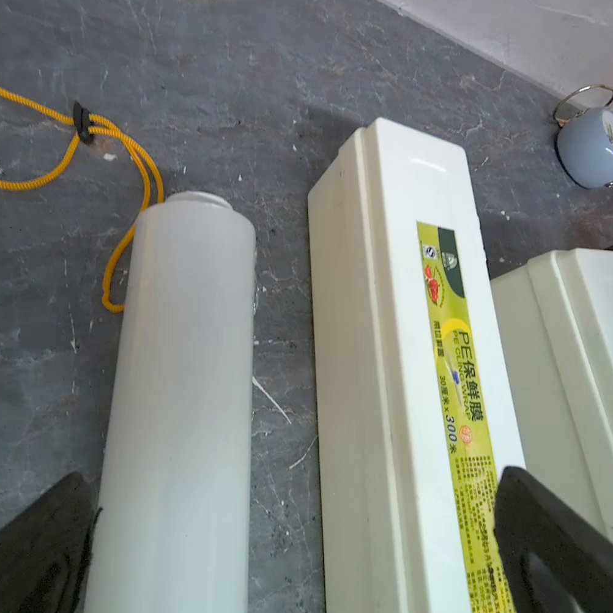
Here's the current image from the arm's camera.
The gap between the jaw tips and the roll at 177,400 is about 9.6 centimetres.
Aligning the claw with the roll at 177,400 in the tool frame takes 5.0 centimetres left and 4.0 centimetres down.
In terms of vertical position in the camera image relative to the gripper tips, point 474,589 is further down.
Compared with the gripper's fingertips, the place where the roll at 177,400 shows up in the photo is higher.
